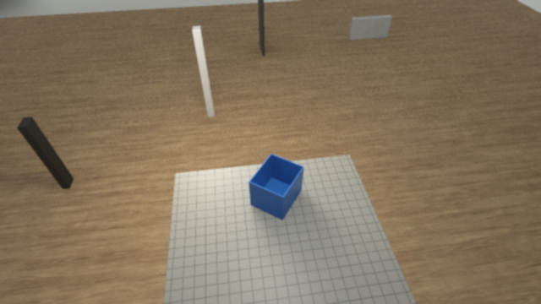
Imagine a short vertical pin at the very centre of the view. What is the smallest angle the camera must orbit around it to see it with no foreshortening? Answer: About 45°.
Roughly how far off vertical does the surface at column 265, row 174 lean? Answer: About 0°.
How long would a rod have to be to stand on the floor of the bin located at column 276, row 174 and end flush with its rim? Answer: About 136 mm.
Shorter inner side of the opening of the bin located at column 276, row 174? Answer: About 132 mm.
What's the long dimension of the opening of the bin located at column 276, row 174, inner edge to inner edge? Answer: About 154 mm.
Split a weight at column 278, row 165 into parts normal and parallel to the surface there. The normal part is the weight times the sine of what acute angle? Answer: About 0°.
